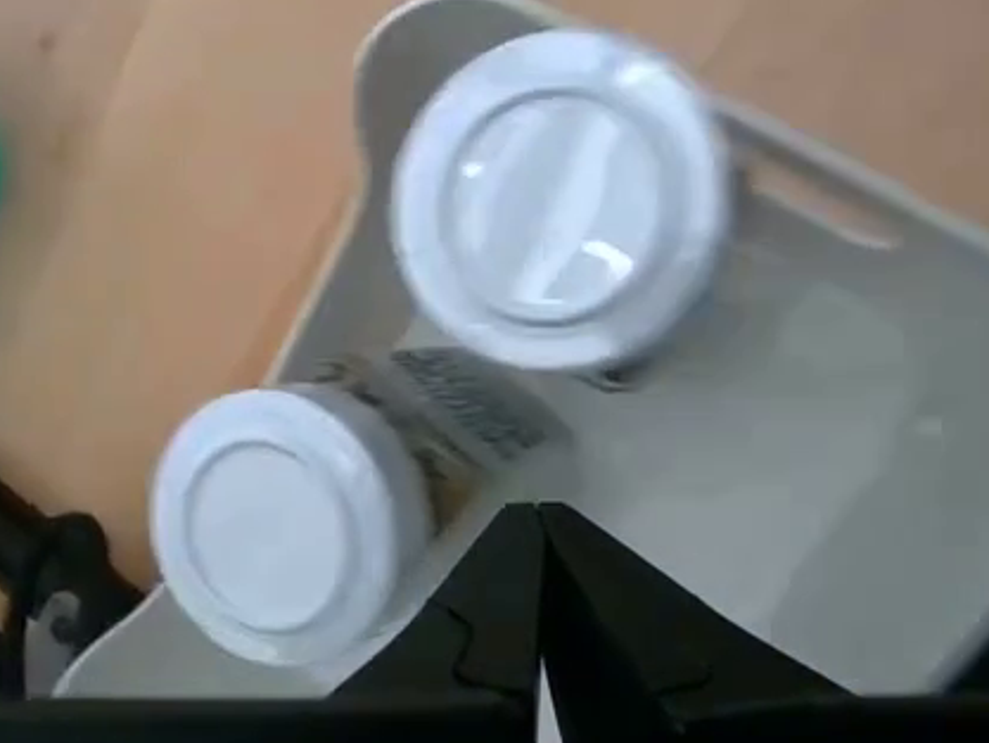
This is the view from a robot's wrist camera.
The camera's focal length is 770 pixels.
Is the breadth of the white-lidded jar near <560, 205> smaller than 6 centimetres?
yes
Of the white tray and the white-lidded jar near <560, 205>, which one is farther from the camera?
the white tray
